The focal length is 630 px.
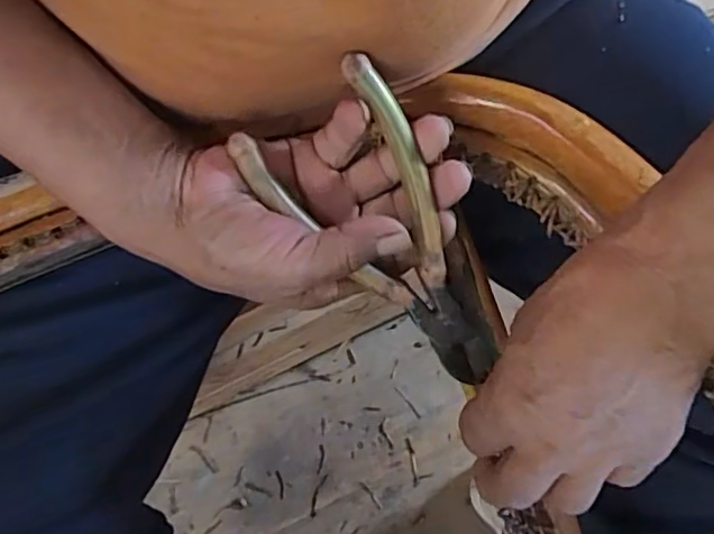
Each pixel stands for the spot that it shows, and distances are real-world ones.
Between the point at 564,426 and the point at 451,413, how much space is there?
46.0 centimetres

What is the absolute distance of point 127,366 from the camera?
1.165 ft

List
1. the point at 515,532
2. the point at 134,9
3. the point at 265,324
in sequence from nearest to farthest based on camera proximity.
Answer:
the point at 134,9
the point at 515,532
the point at 265,324

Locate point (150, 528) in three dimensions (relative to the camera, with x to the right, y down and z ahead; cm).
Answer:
(-13.7, 17.4, 42.1)

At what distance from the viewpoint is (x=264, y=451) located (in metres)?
0.679

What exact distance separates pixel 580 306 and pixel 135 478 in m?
0.292

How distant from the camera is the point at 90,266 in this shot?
13.59 inches

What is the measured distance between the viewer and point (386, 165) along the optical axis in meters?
0.300

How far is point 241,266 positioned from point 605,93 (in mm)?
193

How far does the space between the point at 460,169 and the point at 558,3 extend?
0.115m

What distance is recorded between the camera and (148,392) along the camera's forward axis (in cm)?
37.6

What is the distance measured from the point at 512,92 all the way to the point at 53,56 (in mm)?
217

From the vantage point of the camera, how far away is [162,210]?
0.921 feet

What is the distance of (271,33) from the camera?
0.254 metres

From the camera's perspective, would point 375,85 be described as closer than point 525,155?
Yes

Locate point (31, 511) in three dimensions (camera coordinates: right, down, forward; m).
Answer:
(-0.170, 0.128, 0.332)

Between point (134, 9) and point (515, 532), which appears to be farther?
point (515, 532)

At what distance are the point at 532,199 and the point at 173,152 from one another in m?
0.177

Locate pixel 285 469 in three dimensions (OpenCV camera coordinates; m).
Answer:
(-0.076, 0.215, 0.672)

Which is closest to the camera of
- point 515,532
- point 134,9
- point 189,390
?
point 134,9

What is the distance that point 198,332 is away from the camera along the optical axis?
0.383 m

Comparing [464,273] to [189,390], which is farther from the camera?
[189,390]

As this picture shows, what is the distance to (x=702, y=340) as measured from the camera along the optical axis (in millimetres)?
226
